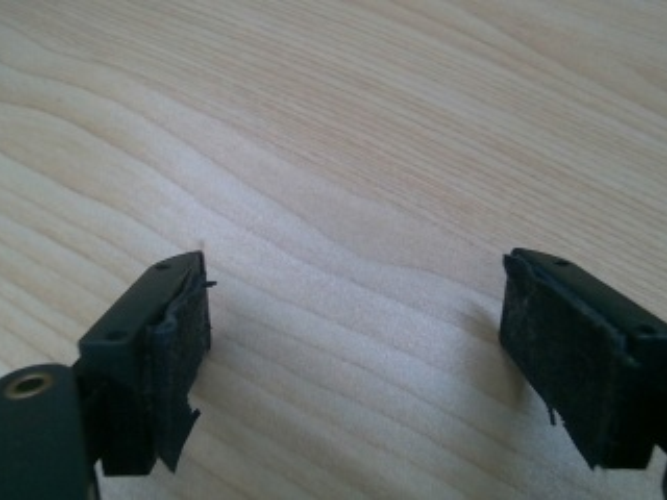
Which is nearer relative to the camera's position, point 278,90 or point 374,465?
point 374,465

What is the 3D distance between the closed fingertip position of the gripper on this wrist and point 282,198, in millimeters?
31

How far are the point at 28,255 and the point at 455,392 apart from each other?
0.111 m

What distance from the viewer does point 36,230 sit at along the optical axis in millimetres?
118

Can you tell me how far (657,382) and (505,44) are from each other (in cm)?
13.7

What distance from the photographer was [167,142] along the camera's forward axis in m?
0.135

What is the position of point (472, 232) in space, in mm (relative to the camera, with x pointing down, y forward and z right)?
(-5, 123, 37)

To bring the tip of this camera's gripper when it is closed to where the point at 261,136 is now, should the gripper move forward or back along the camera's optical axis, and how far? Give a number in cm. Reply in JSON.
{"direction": "forward", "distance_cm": 2.5}

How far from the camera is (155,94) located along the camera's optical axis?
14.5cm

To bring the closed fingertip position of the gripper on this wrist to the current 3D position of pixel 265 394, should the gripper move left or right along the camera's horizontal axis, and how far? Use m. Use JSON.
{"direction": "left", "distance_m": 0.020}

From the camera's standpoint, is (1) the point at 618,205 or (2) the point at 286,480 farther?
(1) the point at 618,205

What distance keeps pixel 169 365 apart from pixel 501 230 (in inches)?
3.68

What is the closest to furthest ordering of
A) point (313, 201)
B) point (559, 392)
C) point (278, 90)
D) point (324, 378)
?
point (559, 392), point (324, 378), point (313, 201), point (278, 90)

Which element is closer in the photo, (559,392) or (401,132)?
(559,392)

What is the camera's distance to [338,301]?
11.2cm

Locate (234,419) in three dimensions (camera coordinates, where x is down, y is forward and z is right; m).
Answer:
(0.037, 0.097, -0.021)

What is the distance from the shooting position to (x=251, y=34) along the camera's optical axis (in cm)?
16.2

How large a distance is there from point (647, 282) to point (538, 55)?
88 mm

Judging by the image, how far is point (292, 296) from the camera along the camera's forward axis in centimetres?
11.2

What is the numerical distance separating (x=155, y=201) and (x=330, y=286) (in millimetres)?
55

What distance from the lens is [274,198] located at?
126 mm

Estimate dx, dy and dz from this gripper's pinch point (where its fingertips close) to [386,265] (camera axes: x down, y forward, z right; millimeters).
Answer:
(-2, 4, 9)

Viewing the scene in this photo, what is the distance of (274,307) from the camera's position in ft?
0.361

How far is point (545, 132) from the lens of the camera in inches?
5.61

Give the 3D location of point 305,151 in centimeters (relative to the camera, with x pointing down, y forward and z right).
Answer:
(-3.0, 13.5, -0.8)

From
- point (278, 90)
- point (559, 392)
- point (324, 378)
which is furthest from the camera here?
point (278, 90)

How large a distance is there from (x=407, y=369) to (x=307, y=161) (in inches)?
2.58
